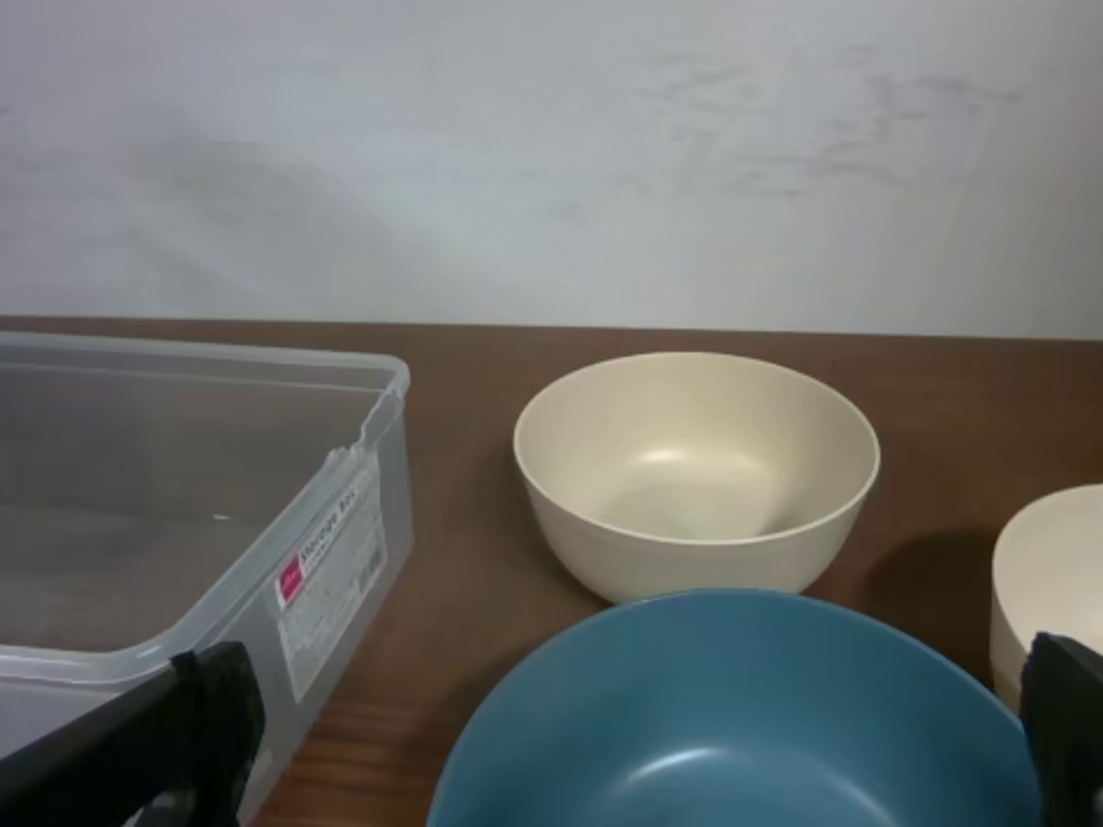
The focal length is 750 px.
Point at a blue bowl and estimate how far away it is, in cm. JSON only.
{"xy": [724, 707], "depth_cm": 26.3}
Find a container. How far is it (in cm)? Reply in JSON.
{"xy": [172, 476], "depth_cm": 38.9}
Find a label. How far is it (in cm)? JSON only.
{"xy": [327, 575], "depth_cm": 27.9}
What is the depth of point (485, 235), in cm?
60.8
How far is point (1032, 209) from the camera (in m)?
0.573
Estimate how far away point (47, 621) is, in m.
0.336
